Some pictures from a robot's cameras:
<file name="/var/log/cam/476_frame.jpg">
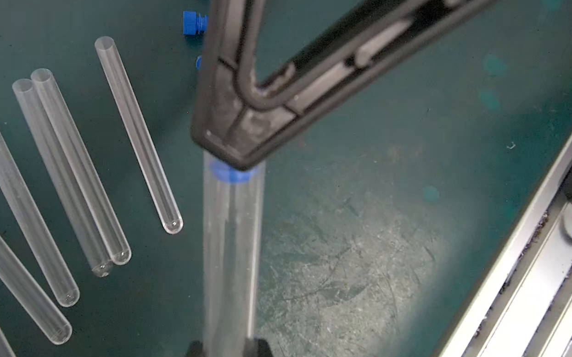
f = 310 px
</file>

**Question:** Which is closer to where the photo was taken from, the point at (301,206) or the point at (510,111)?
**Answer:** the point at (301,206)

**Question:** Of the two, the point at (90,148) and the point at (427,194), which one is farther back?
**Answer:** the point at (427,194)

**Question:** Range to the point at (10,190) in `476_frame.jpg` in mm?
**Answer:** 185 millimetres

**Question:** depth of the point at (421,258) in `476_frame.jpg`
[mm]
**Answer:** 229 millimetres

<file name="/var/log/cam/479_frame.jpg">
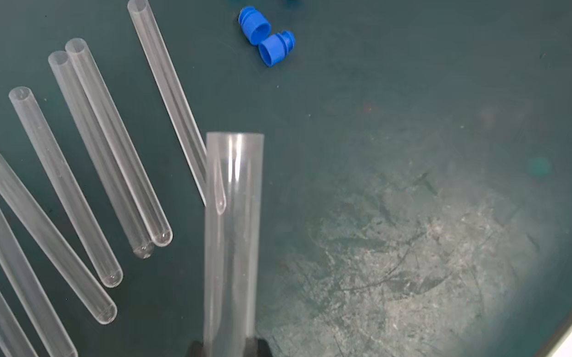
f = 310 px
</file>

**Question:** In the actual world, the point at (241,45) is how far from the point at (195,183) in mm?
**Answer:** 92 millimetres

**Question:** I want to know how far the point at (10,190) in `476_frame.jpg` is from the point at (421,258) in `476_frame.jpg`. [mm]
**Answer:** 290 millimetres

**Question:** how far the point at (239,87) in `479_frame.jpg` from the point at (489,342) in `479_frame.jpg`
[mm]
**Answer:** 197 millimetres

